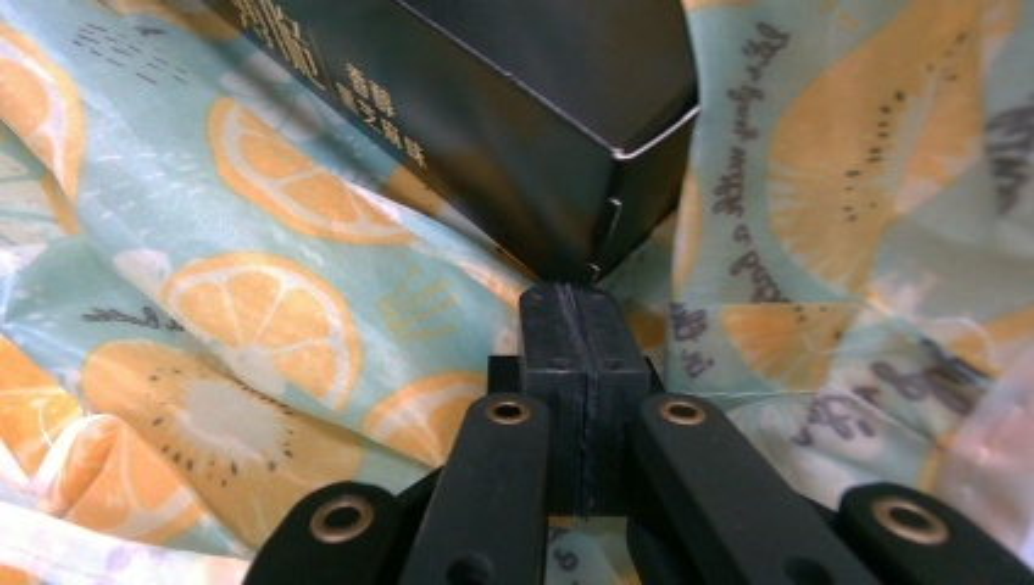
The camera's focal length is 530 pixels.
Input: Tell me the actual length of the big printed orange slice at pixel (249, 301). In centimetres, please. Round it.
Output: My estimate is 5 centimetres.
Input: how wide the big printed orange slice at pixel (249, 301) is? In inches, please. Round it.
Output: Around 1 inch across.
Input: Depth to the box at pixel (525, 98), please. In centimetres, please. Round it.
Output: Close to 9 centimetres.
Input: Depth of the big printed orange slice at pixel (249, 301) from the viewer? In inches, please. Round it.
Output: 5 inches or so.
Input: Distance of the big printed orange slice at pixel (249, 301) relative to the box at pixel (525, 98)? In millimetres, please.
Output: I get 74 millimetres.
